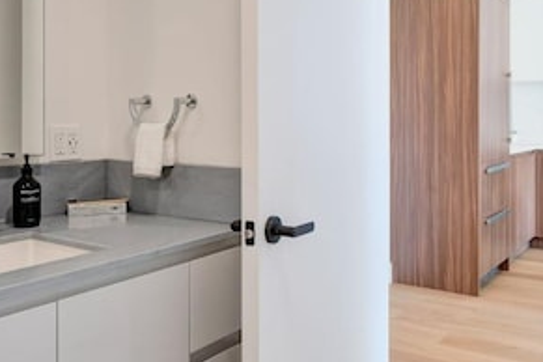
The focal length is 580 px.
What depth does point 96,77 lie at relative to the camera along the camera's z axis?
1.99m

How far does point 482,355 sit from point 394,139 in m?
1.61

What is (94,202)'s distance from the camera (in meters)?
1.85

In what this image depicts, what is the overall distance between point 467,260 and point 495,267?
577mm

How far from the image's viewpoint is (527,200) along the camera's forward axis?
15.8 ft

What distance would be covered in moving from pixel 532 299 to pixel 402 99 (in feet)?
5.03

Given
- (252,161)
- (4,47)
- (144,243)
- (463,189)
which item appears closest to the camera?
(252,161)

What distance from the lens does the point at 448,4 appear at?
3.66 meters

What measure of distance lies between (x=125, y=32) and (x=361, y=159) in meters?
0.92

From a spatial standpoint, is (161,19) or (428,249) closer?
(161,19)

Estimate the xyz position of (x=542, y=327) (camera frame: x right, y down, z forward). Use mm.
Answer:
(1488, 794, 3184)

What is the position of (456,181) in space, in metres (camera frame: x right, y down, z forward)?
(1.20, 0.00, 3.71)

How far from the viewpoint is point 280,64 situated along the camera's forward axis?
1.31 m

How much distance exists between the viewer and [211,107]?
180cm

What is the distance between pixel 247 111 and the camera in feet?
4.08

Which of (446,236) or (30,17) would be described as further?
(446,236)

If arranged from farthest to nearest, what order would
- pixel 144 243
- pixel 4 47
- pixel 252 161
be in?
1. pixel 4 47
2. pixel 144 243
3. pixel 252 161

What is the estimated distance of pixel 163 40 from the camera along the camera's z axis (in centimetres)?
188

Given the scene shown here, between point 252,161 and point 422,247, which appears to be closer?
point 252,161

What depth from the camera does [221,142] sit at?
1.80m

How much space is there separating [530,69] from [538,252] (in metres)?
1.67

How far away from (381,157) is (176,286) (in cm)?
84

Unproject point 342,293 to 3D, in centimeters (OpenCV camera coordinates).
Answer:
(21, 32, 171)
